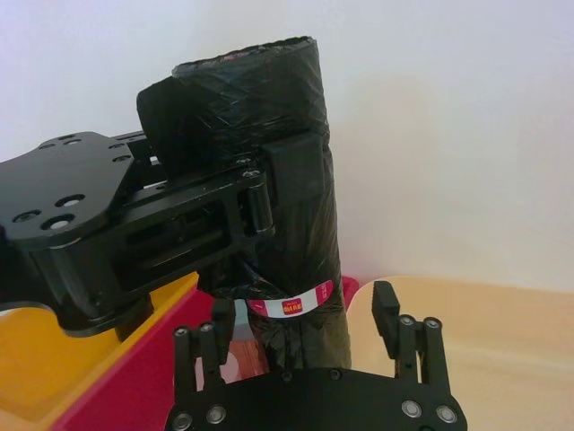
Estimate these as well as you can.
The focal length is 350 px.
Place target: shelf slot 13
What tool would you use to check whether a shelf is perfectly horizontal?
A spirit level

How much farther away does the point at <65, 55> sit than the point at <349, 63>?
11.2 cm.

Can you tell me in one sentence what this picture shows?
A black mechanical gripper is holding a bundle that looks like rolled black plastic with a paper band, above some colourful bins near a pale wall.

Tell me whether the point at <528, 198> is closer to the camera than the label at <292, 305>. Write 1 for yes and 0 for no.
0

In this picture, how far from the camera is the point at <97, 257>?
8.7 cm.

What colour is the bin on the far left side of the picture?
Yellow-orange

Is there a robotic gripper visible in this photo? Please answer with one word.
Yes

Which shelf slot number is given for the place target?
The place target is shelf slot 13.

